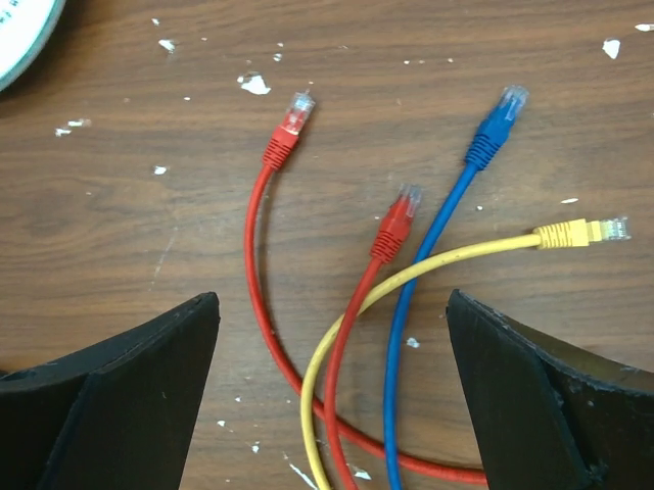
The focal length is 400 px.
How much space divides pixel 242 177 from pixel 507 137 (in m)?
0.15

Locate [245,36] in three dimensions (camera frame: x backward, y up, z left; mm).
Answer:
(-231, 125, 52)

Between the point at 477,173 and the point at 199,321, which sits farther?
the point at 477,173

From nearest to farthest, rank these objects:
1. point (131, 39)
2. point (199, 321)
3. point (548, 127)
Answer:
1. point (199, 321)
2. point (548, 127)
3. point (131, 39)

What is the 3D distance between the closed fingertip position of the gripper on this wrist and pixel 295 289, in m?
0.09

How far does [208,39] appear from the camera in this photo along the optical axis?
236 mm

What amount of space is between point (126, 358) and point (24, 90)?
273mm

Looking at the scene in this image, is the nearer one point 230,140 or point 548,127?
point 548,127

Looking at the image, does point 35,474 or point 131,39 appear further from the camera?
point 131,39

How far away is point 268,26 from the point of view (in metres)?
0.23

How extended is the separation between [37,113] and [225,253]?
161 millimetres

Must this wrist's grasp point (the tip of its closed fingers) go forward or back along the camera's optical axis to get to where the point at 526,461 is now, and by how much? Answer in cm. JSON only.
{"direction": "back", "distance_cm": 6.4}

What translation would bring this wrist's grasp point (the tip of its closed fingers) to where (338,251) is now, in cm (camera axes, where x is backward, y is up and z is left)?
(-7.7, 1.8, -0.3)

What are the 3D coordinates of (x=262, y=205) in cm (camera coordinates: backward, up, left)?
(-23.4, 2.7, 4.2)

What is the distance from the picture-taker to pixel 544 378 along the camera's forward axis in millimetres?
80

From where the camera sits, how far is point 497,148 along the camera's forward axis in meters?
0.20

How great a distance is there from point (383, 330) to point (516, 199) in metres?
0.10

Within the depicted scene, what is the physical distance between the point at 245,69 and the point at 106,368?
0.659 feet

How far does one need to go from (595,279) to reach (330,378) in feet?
0.48

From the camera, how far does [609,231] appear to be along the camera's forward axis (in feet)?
0.65

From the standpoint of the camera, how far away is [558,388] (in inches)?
2.96

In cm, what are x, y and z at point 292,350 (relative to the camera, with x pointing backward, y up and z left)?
(-23.5, -5.8, 2.5)

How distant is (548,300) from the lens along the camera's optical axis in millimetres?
207

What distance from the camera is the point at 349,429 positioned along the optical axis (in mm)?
228

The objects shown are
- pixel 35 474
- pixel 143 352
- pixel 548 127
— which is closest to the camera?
pixel 35 474

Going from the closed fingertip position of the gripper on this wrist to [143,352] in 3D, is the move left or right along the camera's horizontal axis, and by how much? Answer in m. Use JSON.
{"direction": "left", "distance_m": 0.042}

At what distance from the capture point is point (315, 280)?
230mm
